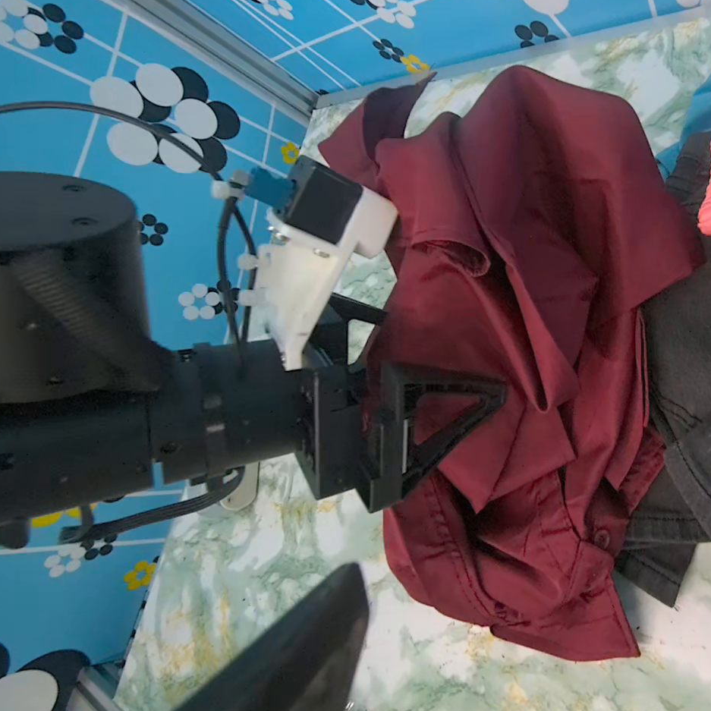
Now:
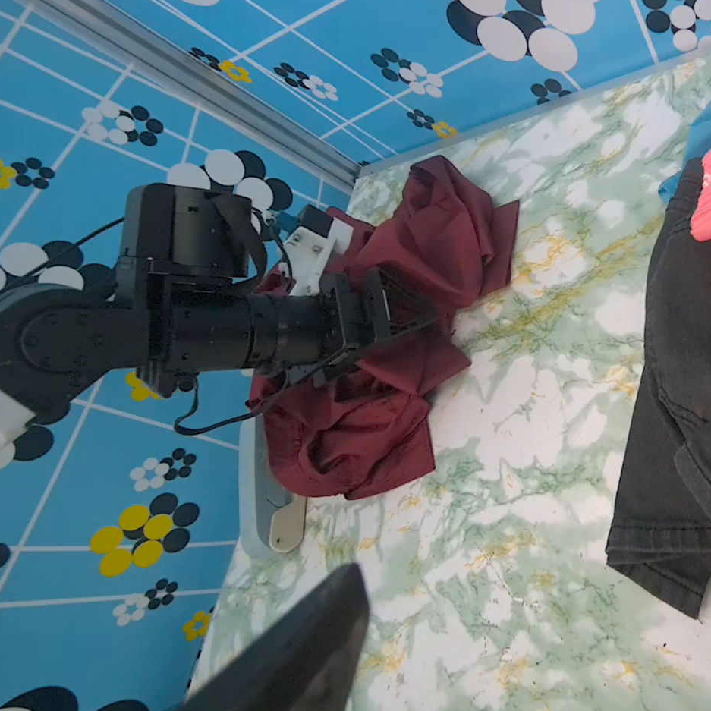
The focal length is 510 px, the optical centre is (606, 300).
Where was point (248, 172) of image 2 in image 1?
[188, 93]
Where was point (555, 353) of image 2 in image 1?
hidden
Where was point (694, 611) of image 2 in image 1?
[670, 599]
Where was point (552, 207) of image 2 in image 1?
hidden
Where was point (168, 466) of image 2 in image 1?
hidden
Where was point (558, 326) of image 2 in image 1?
hidden
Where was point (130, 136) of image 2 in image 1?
[42, 39]
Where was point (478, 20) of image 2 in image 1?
out of view
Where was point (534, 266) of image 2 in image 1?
hidden
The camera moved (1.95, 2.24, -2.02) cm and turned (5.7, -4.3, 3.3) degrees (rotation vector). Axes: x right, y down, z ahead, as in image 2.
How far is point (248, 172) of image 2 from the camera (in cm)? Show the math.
Same point in image 1: (188, 93)
Lens distortion: small, but non-square pixels can throw off triangulation
Depth by eye ≈ 76.0 cm
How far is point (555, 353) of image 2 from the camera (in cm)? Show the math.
Same point in image 1: hidden, so can't triangulate
Depth by eye ≈ 45.3 cm
